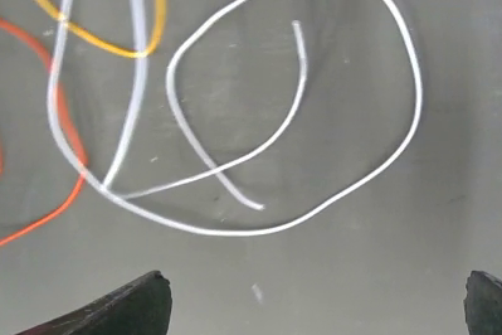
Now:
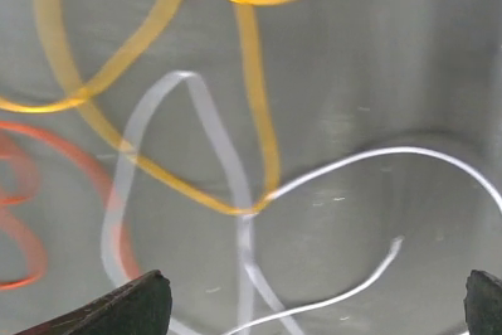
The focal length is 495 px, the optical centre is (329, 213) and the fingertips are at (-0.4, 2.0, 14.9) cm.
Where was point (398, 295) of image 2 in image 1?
[321, 133]
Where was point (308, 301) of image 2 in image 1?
[238, 154]
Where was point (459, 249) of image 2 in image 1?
[367, 71]
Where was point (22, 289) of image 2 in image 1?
out of view
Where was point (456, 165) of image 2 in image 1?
out of view
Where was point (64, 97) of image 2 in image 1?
out of view
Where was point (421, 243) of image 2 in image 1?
[331, 69]
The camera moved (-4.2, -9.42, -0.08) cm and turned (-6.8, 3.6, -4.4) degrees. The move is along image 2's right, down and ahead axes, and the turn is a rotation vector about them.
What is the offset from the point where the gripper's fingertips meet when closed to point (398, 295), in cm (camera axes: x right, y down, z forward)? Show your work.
Same point in image 1: (321, 133)
Lens distortion: small
With the camera's turn undone = (321, 133) rotated by (6.8, -3.6, 4.4) degrees = (298, 69)
Shift in y = 69 − 295 = -226 px
Pixels from centre = 69 − 213 = -144 px
Depth = (focal length × move down − pixels from centre × move ahead) / shift = (495 × (-9.42) − (-144) × (-0.08)) / (-226) = (-4662.9 − 11.52) / (-226) = -4674.42 / (-226) = 20.7 cm
Right of the camera = (x − centre x) × depth / focal length = (398 − 329) × 20.7 / 495 = 2.9 cm
Down from the camera = (y − centre y) × depth / focal length = (295 − 213) × 20.7 / 495 = 3.4 cm
From the fingertips = (right, down, depth) − fingertips = (2.9, 3.4, 20.7) − (-0.4, 2.0, 14.9) = (3.3, 1.4, 5.8) cm
Would closing now pinch that exact spot? no
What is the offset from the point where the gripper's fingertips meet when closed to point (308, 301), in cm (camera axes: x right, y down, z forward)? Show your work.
Same point in image 1: (238, 154)
Lens distortion: small
With the camera's turn undone = (238, 154) rotated by (6.8, -3.6, 4.4) degrees = (210, 84)
Shift in y = 84 − 301 = -217 px
Pixels from centre = 84 − 213 = -129 px
Depth = (focal length × move down − pixels from centre × move ahead) / shift = (495 × (-9.42) − (-129) × (-0.08)) / (-217) = (-4662.9 − 10.32) / (-217) = -4673.22 / (-217) = 21.5 cm
Right of the camera = (x − centre x) × depth / focal length = (308 − 329) × 21.5 / 495 = -0.9 cm
Down from the camera = (y − centre y) × depth / focal length = (301 − 213) × 21.5 / 495 = 3.8 cm
From the fingertips = (right, down, depth) − fingertips = (-0.9, 3.8, 21.5) − (-0.4, 2.0, 14.9) = (-0.5, 1.8, 6.6) cm
Would closing now pinch that exact spot? no
